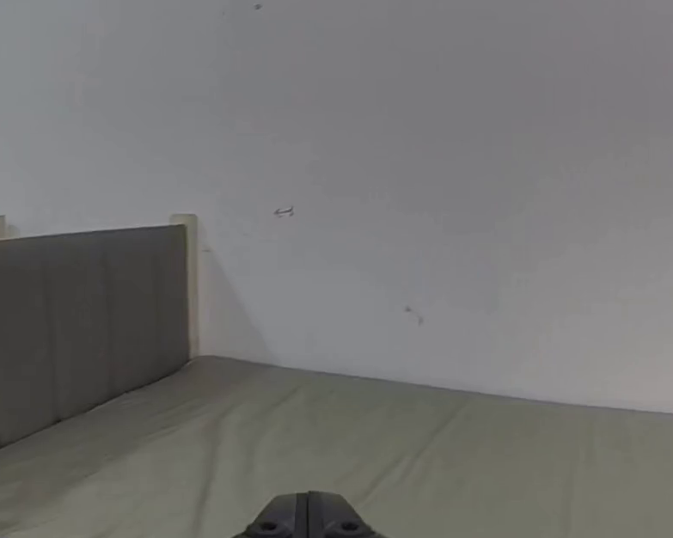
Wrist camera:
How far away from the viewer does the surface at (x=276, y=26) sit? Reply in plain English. From the viewpoint of this photo, the surface at (x=276, y=26) is 1138 millimeters away.
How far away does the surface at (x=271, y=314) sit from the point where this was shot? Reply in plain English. The estimated depth of the surface at (x=271, y=314) from the camera is 1227 millimeters.
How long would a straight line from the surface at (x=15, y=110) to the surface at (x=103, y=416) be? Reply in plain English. From the surface at (x=15, y=110) to the surface at (x=103, y=416) it is 1273 millimeters.
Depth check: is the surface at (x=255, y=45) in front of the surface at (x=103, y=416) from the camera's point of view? No
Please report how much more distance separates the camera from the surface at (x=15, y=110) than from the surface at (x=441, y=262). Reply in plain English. The depth of the surface at (x=15, y=110) exceeds that of the surface at (x=441, y=262) by 368 millimeters.
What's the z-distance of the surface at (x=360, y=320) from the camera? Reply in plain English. In this image, the depth of the surface at (x=360, y=320) is roughly 1157 millimeters.
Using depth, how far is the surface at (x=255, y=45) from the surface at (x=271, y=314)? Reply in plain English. The 3D distance between the surface at (x=255, y=45) and the surface at (x=271, y=314) comes to 690 millimeters.
